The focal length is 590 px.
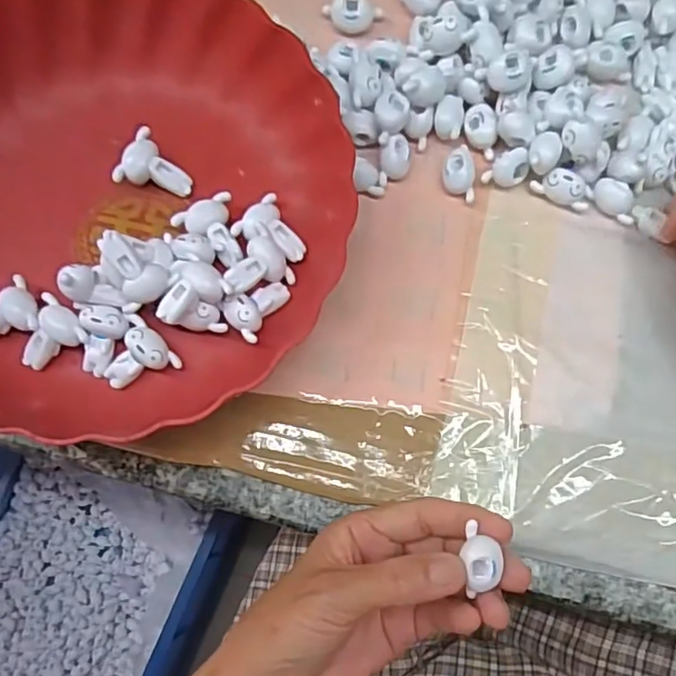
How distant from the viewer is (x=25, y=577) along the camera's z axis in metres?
1.00

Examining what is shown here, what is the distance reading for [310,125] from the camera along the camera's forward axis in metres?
0.35

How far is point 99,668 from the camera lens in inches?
36.62

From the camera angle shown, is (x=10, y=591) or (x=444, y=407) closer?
(x=444, y=407)

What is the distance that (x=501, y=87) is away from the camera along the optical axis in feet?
1.16

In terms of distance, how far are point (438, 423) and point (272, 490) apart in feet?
0.32

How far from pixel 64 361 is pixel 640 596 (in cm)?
33.8

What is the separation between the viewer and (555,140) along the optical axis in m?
0.34

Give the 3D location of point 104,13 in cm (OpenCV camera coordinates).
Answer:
(-12.2, -16.6, 37.8)

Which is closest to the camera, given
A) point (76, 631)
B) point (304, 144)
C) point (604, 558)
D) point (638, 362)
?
point (604, 558)

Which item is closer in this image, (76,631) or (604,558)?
(604,558)

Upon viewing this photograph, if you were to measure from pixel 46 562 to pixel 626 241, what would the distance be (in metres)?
1.05

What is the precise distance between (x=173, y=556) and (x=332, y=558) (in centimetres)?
79.9

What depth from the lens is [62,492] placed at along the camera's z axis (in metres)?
1.04

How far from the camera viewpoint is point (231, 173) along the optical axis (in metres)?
0.37

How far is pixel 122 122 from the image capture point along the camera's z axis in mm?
392

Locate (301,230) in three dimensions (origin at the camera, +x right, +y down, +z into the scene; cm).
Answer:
(-1.8, -5.4, 35.2)

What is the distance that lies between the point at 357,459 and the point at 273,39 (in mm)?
220

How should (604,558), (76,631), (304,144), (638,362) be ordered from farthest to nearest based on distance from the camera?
(76,631) > (304,144) > (638,362) > (604,558)

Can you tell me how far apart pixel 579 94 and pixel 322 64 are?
0.483 ft

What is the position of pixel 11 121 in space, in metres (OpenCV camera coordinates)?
(-0.180, -0.113, 0.386)

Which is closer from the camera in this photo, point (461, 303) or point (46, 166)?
point (461, 303)

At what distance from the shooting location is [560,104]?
1.130ft
